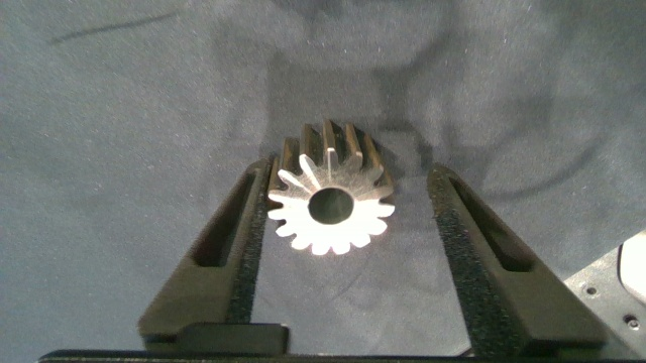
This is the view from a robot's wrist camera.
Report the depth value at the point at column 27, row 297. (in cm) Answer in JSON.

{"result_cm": 15.8}

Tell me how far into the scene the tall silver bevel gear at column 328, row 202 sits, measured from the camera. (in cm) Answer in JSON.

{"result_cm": 11.4}

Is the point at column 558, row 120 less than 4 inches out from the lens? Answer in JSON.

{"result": false}

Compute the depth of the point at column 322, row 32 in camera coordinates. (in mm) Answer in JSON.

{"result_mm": 104}

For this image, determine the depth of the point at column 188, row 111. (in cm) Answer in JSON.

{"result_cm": 11.5}

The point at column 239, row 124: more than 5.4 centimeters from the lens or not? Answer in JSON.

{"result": true}

